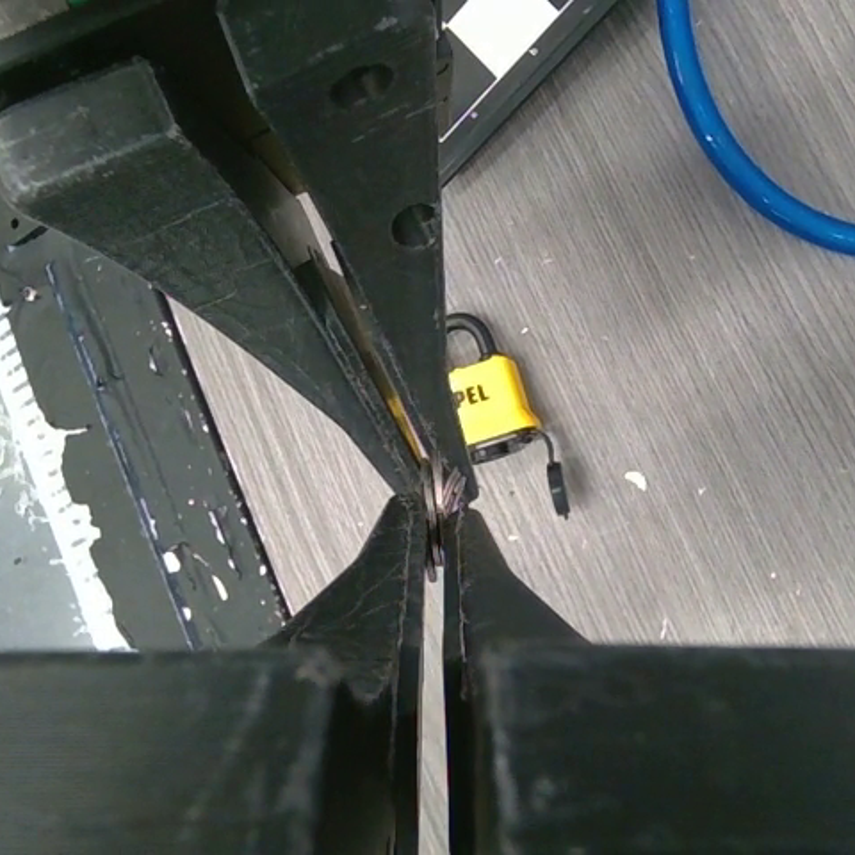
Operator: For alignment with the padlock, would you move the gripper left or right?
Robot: right
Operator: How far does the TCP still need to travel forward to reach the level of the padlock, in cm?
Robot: 12.7
